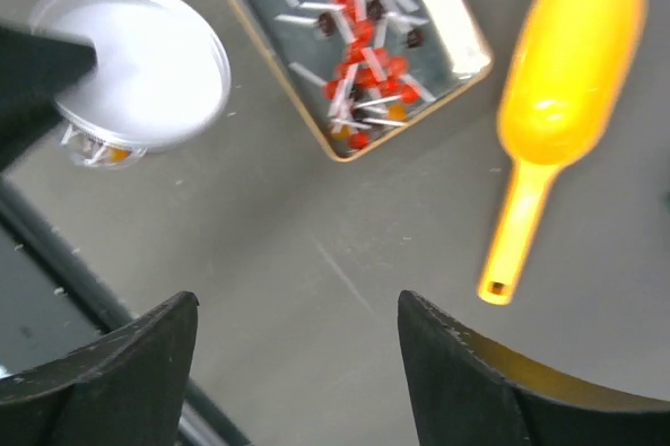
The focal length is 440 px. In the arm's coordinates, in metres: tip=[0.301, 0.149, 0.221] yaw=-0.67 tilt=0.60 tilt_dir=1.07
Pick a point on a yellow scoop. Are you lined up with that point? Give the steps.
Yellow scoop: at (585, 19)
Where the gripper would land if it went straight down: (332, 190)
Gap right in the image ≈ 0.147 m
Gap up in the image ≈ 0.114 m
Image right, in the arm's axes = (cos(yaw), sin(yaw)) = (cos(-0.67), sin(-0.67)) = (0.784, -0.621)
Image up, in the arm's axes = (-sin(yaw), cos(yaw)) = (0.621, 0.784)
Move = gap right · image right + gap up · image up = 0.147 · (0.784, -0.621) + 0.114 · (0.621, 0.784) = (0.186, -0.002) m
Goal = tip + move = (0.301, 0.149) + (0.186, -0.002) = (0.487, 0.147) m
Length of the move = √(0.186² + (-0.002)²) = 0.186 m
Lined up (within 0.02 m)? 0.186 ≥ 0.02, so no
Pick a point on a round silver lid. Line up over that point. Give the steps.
Round silver lid: at (158, 85)
Where the gripper would land if it went straight down: (332, 190)
Gap right in the image ≈ -0.070 m
Gap up in the image ≈ 0.072 m
Image right, in the arm's axes = (cos(yaw), sin(yaw)) = (cos(-0.67), sin(-0.67)) = (0.784, -0.621)
Image up, in the arm's axes = (-sin(yaw), cos(yaw)) = (0.621, 0.784)
Move = gap right · image right + gap up · image up = -0.070 · (0.784, -0.621) + 0.072 · (0.621, 0.784) = (-0.010, 0.100) m
Goal = tip + move = (0.301, 0.149) + (-0.010, 0.100) = (0.291, 0.249) m
Length of the move = √((-0.010)² + 0.100²) = 0.100 m
Lined up before moving (within 0.02 m)? 0.100 ≥ 0.02, so no
